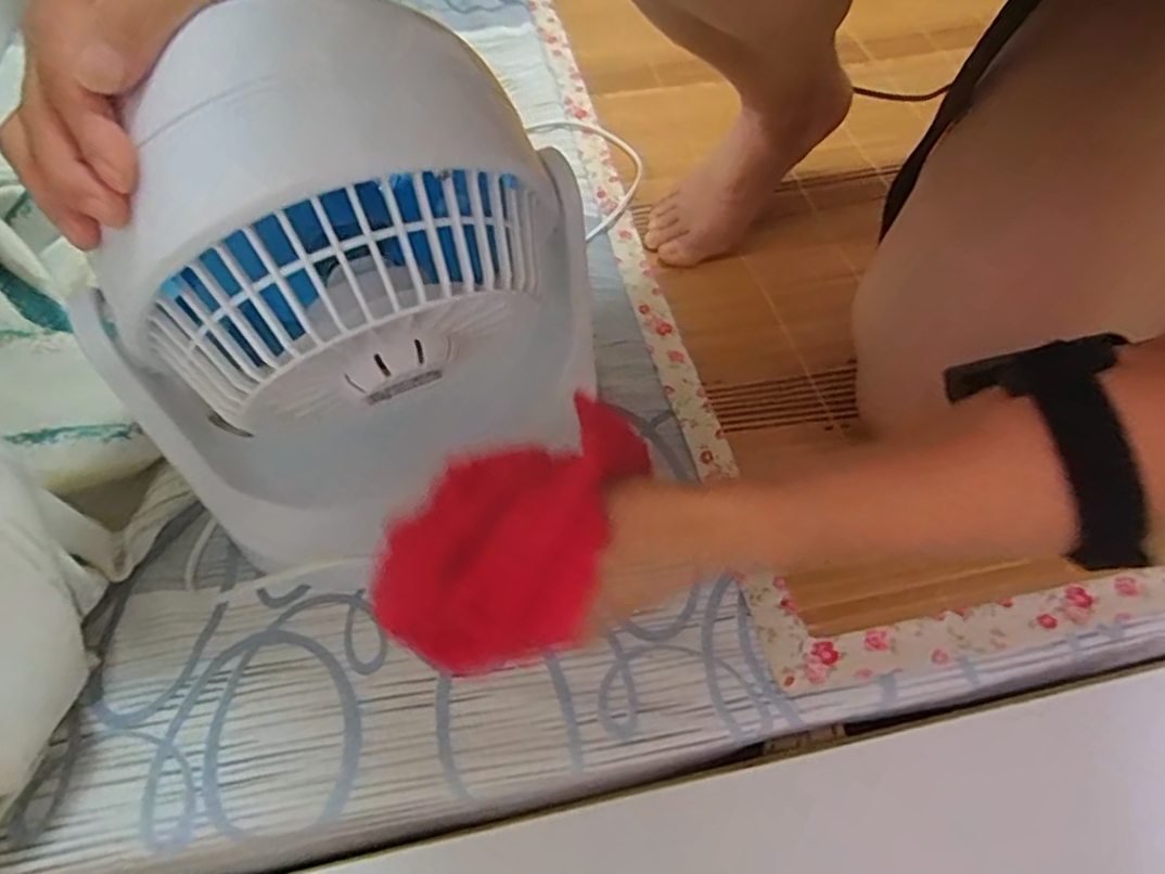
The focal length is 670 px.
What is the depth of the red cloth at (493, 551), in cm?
29.0
